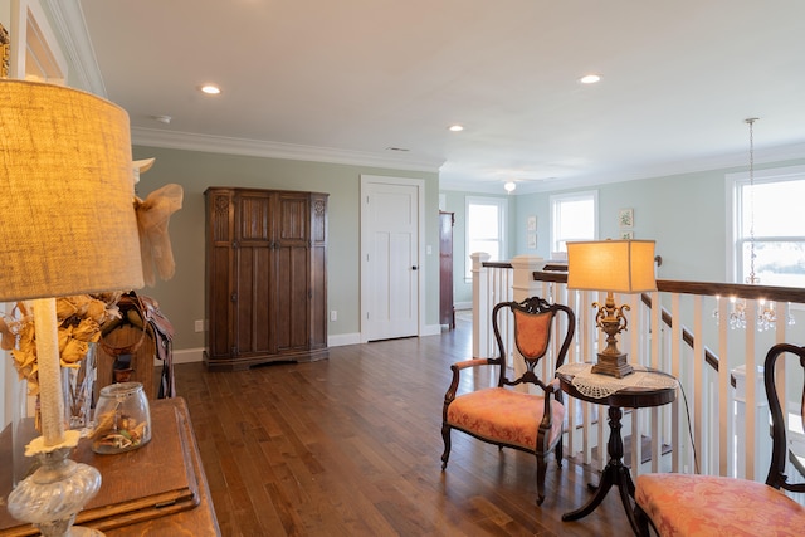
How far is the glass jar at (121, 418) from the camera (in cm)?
105.8
